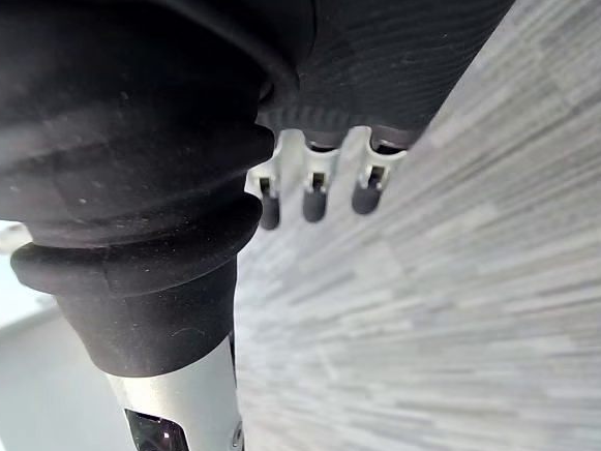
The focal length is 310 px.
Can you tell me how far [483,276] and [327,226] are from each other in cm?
46.1

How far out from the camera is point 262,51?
0.056 metres

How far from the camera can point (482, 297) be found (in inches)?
26.96

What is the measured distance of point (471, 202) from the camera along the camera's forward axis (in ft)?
2.072

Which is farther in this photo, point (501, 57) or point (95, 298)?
point (501, 57)

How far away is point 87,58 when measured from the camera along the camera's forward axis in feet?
0.140

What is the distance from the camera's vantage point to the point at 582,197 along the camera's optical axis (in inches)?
19.58

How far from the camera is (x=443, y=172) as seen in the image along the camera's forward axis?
2.139 ft

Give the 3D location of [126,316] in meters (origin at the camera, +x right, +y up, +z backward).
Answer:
(-0.033, -0.017, -0.057)

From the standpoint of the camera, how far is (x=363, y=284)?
38.04 inches

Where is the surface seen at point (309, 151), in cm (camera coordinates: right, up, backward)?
(0.4, 3.4, -14.7)

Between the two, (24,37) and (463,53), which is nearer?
(24,37)

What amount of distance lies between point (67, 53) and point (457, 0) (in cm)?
7.0

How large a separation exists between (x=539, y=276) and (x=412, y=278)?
276 mm

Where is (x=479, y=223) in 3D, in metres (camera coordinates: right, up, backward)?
(0.357, 0.002, -0.634)

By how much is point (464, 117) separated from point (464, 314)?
0.443 metres

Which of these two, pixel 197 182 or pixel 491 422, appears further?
pixel 491 422

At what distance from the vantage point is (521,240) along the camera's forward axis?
0.586 m

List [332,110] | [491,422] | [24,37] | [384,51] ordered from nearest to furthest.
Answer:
1. [24,37]
2. [384,51]
3. [332,110]
4. [491,422]

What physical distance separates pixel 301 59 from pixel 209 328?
6.2 centimetres

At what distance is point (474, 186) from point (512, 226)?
9.9cm

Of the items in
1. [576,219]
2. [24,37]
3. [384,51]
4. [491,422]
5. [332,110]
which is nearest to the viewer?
[24,37]

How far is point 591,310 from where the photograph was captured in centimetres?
53.9
